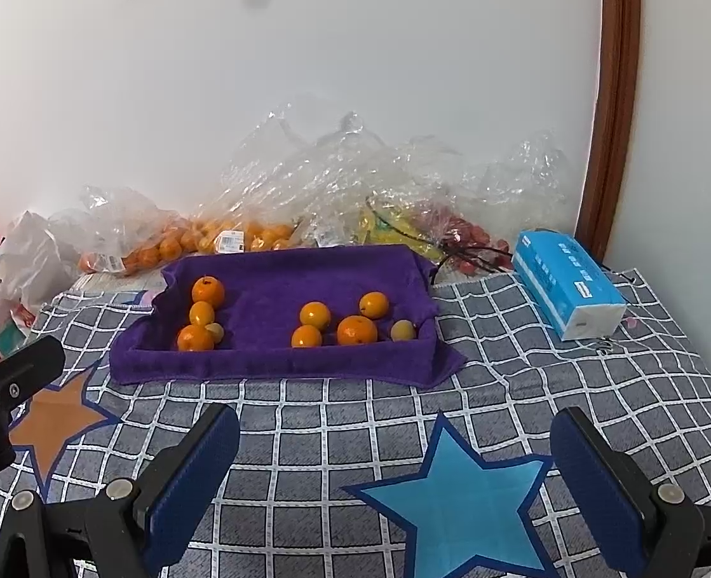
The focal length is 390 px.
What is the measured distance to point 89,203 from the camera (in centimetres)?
47.0

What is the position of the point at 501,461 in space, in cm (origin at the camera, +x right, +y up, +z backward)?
(12.0, -14.5, -28.8)

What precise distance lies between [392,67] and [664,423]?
2.001ft

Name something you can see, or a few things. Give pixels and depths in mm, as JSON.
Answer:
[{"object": "grey checked cloth", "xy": [324, 502], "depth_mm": 268}, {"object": "blue tissue pack", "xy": [568, 286], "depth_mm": 397}, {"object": "blue star", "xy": [464, 502], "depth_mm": 261}]

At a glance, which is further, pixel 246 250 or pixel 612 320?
pixel 246 250

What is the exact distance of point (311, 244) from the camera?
22.39 inches

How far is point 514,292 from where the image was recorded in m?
0.475

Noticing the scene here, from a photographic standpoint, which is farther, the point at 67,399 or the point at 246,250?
the point at 246,250

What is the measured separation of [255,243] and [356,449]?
370 mm

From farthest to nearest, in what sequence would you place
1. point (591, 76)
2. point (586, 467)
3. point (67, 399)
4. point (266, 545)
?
point (591, 76)
point (67, 399)
point (266, 545)
point (586, 467)

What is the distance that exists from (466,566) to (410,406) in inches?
5.95

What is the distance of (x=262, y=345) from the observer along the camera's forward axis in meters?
0.430

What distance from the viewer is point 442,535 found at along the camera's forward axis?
9.46 inches

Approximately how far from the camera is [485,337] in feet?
1.400

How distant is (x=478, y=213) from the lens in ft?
1.882

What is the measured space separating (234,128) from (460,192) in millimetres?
383

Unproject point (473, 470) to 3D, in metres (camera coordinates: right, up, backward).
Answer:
(0.094, -0.149, -0.286)

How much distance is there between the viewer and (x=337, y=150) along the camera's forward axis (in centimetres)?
59.3
